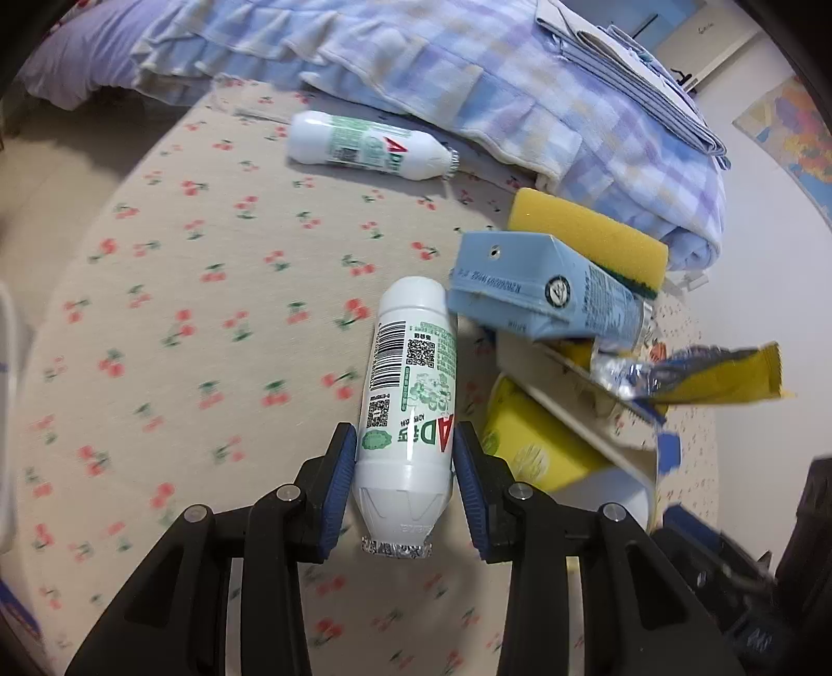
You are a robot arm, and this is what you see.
the white bottle located at column 403, row 484 grip opening:
3.7 centimetres
estimated depth of the blue checked blanket located at column 619, row 174:
19.2 centimetres
